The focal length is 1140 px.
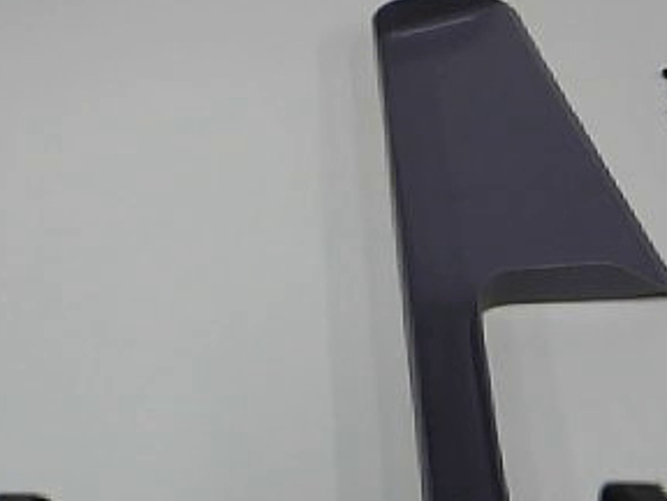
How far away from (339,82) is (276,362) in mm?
171

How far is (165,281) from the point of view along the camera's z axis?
18.77 inches

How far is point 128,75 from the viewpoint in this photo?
56.3cm

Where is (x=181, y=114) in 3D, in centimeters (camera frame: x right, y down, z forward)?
(-7.2, -6.5, 54.4)

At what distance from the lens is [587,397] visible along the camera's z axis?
43.9cm

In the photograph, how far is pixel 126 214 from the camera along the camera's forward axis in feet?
1.645

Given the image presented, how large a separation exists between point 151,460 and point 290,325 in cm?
8.0

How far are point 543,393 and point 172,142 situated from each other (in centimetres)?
20.9

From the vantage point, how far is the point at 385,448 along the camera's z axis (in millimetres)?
423

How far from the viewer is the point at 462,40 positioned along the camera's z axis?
575 mm

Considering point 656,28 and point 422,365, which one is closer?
point 422,365

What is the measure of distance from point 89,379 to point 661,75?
12.30 inches

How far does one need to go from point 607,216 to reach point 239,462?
19.5 centimetres

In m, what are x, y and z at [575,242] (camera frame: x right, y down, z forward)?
(0.103, -0.003, 0.488)

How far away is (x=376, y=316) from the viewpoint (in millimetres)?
465

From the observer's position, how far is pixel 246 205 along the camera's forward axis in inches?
19.92

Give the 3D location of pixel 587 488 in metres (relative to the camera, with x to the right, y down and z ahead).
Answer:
(0.091, 0.086, 0.413)

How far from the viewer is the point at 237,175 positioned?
51.8cm

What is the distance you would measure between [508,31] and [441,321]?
0.189 meters

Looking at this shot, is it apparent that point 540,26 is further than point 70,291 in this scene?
Yes

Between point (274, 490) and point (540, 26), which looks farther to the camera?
point (540, 26)
